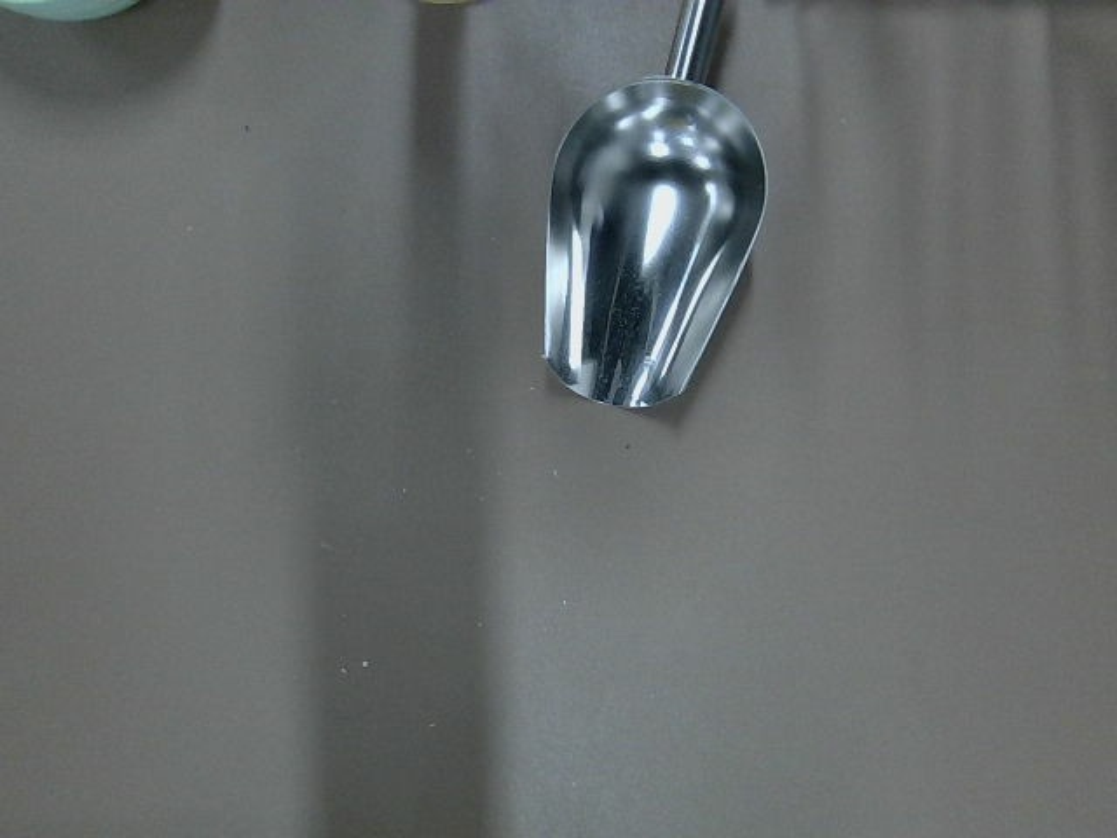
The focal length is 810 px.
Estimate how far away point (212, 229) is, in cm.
40.9
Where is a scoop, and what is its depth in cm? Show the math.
Pixel: (655, 245)
Opposite edges: (549, 194), (763, 211)
Span in pixels = √((763 − 549)² + (211 − 194)²) = 215 px
Physical span ≈ 9.7 cm
Distance = focal length × physical span ÷ span in pixels = 810 × 9.7 ÷ 215 = 36.5 cm
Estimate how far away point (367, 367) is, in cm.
40.3
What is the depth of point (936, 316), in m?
0.396
